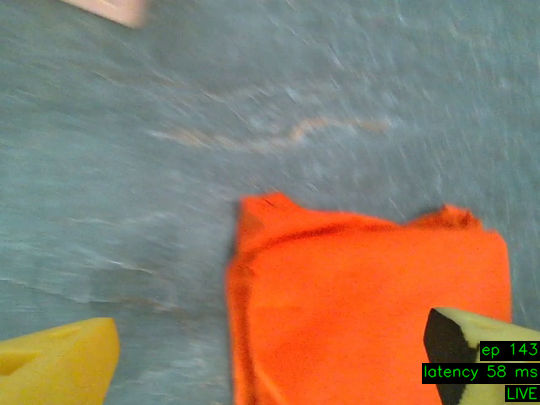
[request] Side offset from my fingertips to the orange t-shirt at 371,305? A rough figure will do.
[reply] right 6 cm
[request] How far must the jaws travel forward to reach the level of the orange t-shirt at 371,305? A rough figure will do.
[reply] ~9 cm
